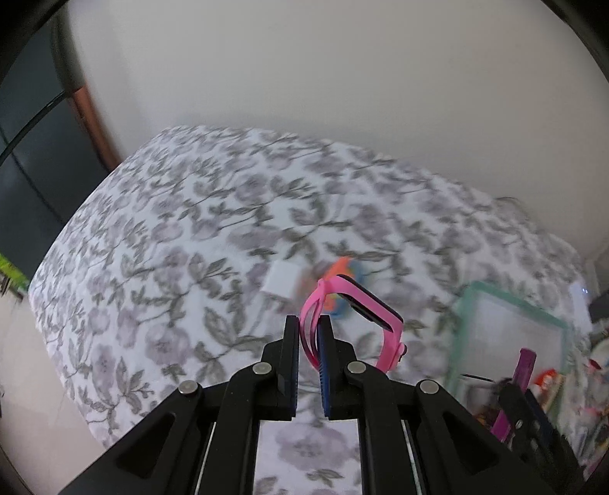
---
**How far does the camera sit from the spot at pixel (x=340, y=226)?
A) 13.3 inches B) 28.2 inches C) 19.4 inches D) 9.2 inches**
A

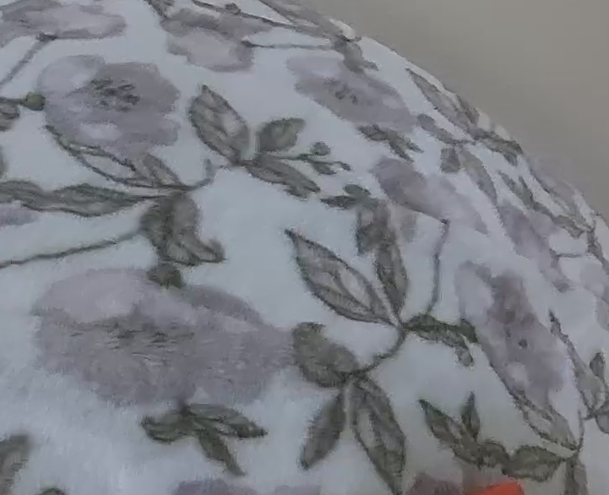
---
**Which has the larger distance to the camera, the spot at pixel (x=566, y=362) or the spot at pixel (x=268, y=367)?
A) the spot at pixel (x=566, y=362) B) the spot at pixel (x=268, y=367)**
A

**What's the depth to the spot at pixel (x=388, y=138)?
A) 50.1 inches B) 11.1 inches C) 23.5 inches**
B

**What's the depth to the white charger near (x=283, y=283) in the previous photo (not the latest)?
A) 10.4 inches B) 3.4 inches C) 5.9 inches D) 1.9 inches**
A

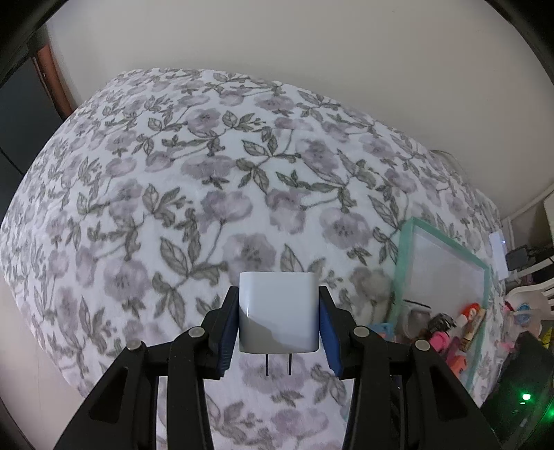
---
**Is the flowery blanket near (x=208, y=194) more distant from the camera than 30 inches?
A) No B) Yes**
A

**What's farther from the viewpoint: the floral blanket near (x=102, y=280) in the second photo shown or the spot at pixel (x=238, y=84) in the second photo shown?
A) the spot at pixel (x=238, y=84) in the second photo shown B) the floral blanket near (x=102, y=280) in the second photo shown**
A

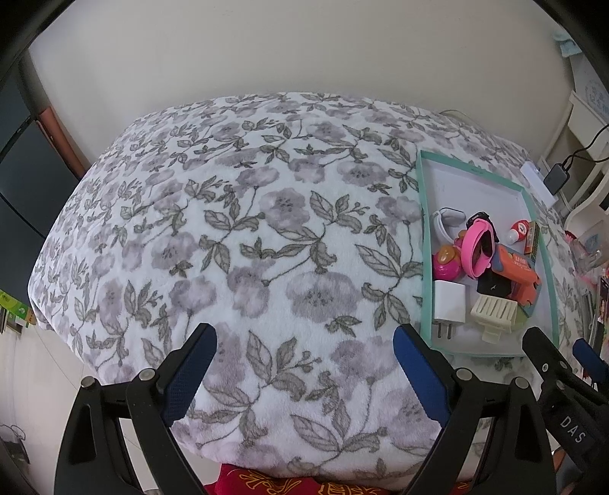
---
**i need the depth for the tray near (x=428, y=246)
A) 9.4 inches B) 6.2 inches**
A

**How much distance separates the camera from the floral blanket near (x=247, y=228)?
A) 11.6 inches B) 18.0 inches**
A

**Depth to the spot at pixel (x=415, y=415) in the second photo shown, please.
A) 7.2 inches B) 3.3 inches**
A

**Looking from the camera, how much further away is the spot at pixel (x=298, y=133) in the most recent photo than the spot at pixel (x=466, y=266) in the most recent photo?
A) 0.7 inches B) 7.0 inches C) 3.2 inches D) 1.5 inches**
B

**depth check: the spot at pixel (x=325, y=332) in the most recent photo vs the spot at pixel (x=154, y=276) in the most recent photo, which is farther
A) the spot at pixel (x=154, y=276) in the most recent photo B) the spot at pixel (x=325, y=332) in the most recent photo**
A

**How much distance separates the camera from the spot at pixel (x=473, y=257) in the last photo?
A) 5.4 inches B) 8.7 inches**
B

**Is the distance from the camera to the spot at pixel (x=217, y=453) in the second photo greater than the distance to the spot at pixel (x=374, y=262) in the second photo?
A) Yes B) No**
B

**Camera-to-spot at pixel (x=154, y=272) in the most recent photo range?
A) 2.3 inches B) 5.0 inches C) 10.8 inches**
C

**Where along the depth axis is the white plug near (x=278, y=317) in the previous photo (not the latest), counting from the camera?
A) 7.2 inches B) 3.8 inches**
B

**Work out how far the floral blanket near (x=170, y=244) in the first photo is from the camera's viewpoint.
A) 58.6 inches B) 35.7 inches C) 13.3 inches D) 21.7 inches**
C

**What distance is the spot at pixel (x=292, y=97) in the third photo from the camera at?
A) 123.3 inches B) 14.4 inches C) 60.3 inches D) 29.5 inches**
B

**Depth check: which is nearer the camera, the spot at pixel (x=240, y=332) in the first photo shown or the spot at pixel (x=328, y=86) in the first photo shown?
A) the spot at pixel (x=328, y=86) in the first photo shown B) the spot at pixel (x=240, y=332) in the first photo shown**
B

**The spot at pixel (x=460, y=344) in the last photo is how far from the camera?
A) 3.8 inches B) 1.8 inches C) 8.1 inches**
C

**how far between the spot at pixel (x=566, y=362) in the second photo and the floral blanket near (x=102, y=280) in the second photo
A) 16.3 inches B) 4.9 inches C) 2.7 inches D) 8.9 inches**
D

